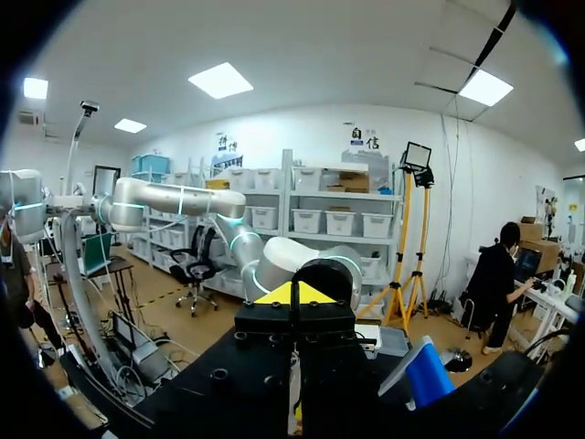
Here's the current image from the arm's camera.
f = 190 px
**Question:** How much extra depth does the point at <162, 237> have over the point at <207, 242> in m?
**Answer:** 0.65

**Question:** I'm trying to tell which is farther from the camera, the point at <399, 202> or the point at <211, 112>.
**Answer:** point at <211, 112>

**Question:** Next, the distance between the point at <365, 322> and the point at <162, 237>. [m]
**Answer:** 3.11

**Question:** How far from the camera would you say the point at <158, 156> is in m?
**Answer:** 2.76

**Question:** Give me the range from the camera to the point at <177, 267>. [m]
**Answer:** 1.82

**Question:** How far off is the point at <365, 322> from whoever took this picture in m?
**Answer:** 1.75

